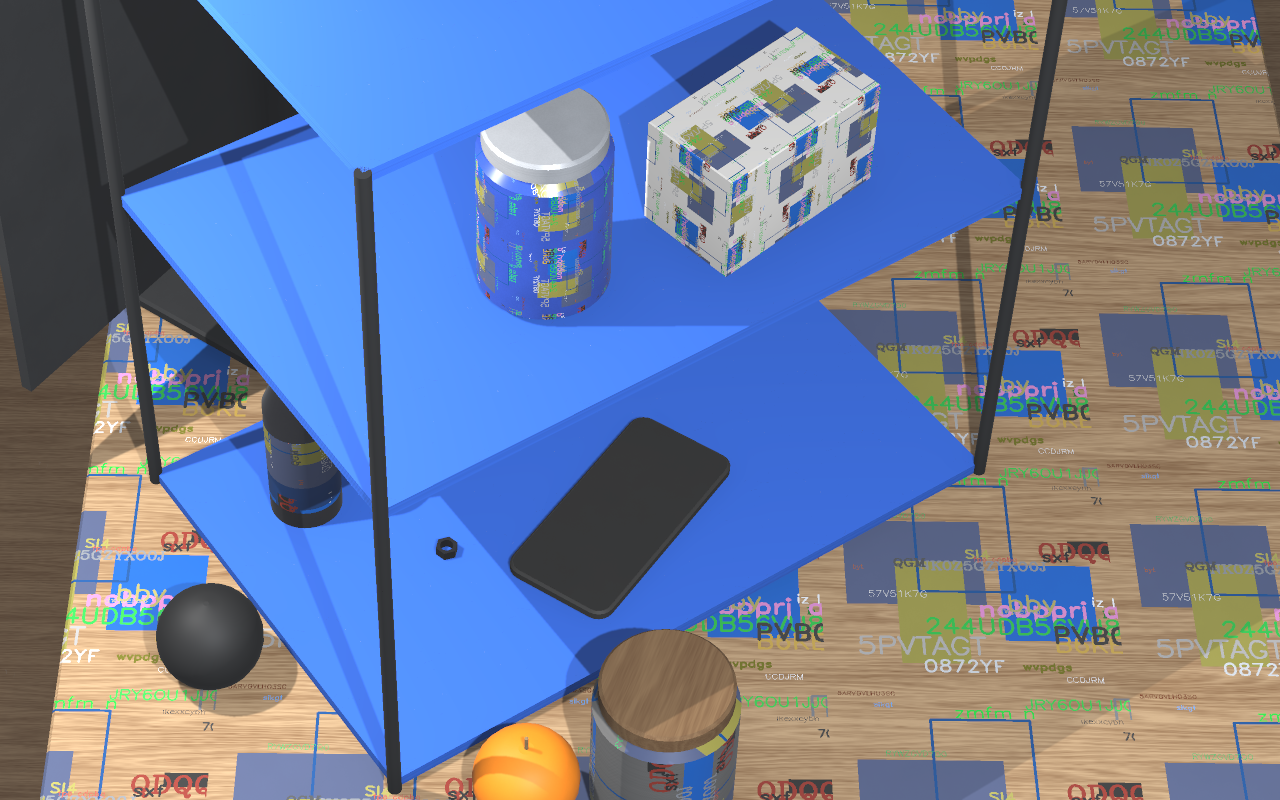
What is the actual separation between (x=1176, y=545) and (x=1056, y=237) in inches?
11.40

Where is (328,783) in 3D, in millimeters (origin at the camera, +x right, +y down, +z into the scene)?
(-191, 236, 1894)

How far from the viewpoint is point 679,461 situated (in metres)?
2.053

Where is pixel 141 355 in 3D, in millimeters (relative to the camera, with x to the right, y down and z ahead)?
(-316, -28, 1954)

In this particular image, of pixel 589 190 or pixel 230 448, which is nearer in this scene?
pixel 589 190

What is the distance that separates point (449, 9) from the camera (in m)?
1.580

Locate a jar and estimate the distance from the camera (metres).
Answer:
(664,720), 1.793 metres

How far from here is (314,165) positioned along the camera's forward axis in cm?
187.2

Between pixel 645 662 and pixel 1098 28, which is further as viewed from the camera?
pixel 1098 28

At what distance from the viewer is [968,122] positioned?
2305 millimetres

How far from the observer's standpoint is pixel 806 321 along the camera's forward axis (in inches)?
84.76

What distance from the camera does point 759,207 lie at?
1.799 meters

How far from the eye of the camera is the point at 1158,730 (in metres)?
1.939

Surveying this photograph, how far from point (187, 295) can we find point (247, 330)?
38.2 cm

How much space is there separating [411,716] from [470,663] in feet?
0.179

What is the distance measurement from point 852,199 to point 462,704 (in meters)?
0.398

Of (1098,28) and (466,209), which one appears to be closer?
(466,209)

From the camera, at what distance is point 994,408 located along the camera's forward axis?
2.025 metres
